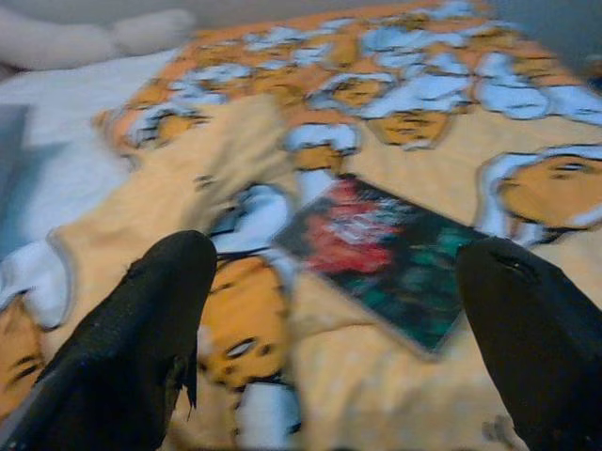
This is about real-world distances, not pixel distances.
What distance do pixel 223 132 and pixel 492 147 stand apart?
1.152 ft

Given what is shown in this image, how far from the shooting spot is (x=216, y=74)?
3.058ft

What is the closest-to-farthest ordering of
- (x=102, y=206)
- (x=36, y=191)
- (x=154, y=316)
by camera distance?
(x=154, y=316) < (x=102, y=206) < (x=36, y=191)

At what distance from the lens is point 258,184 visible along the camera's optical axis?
1.510 feet

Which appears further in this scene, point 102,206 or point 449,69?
point 449,69

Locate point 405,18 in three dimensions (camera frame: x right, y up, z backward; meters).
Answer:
(0.288, 0.587, -1.078)

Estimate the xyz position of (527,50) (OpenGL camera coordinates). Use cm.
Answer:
(44.8, 35.4, -76.6)

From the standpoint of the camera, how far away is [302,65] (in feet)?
2.924

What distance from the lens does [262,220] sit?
17.25 inches

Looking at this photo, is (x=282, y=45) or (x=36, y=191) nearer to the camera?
(x=36, y=191)

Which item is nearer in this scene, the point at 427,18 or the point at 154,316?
the point at 154,316

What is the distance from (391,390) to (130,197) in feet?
1.240

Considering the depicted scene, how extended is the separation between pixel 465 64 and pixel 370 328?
2.007 ft

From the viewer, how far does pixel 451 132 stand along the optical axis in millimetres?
545

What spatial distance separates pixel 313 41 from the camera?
3.419ft

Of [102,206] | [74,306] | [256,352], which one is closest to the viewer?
[256,352]

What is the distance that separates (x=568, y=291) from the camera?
0.227ft

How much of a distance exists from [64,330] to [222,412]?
7.19 inches

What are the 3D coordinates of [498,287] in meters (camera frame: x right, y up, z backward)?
(0.041, -0.013, -0.082)

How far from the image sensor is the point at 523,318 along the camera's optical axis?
73 millimetres

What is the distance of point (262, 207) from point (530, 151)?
33.6cm

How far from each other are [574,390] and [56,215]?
66.3cm

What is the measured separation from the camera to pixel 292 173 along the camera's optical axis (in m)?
0.496
